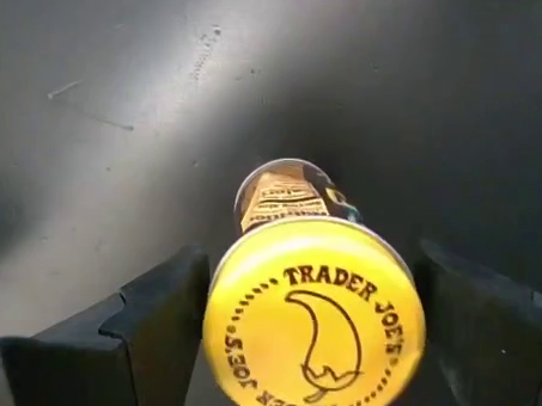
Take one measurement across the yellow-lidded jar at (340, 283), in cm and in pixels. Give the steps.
Physical size ≈ 3.9 cm
Edges: (213, 283), (412, 283)
Apparent size = 412 - 213 = 199 px
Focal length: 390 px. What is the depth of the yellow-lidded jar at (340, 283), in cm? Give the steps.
Distance = focal length * physical size / apparent size = 390 * 3.9 / 199 = 7.6 cm
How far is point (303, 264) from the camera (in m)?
0.074
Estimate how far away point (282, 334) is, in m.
0.076
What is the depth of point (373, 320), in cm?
7.6
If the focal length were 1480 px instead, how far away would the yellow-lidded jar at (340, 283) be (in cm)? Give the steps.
Distance = focal length * physical size / apparent size = 1480 * 3.9 / 199 = 29.0 cm
